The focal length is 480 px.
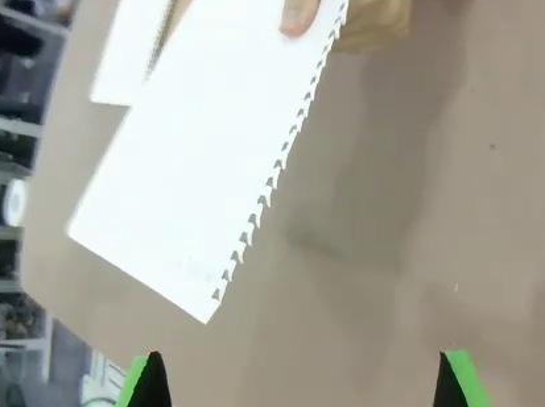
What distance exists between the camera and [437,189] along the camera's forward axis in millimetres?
368

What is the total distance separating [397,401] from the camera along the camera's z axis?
363mm

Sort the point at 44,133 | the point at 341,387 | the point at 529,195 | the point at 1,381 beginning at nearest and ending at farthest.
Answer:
the point at 529,195, the point at 341,387, the point at 44,133, the point at 1,381

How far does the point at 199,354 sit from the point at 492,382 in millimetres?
309

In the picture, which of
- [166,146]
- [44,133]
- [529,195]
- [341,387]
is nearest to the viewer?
[166,146]

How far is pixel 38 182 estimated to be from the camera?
0.787m

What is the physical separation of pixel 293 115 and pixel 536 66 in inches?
8.88

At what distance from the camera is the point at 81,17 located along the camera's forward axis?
0.778 m

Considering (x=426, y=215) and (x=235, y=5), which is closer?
(x=235, y=5)

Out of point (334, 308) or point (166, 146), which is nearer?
point (166, 146)

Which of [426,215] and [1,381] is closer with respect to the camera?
[426,215]

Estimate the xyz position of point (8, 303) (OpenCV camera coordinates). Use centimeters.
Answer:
(-159.5, 57.4, 254.5)

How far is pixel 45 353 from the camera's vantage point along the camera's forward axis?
234.1 cm

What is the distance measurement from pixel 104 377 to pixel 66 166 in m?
0.409

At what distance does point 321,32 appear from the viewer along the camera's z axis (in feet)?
0.811

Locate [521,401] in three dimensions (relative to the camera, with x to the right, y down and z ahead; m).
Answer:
(0.185, 0.147, 0.303)

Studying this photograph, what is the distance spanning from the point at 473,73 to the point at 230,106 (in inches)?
8.68

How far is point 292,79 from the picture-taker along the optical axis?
245 mm

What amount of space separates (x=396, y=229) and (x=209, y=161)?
0.651 ft

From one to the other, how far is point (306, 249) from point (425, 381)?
0.158 metres

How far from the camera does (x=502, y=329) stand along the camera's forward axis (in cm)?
32.1

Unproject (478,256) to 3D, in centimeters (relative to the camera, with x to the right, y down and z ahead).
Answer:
(15.6, 3.9, 34.1)

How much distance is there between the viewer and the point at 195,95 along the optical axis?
0.263 metres
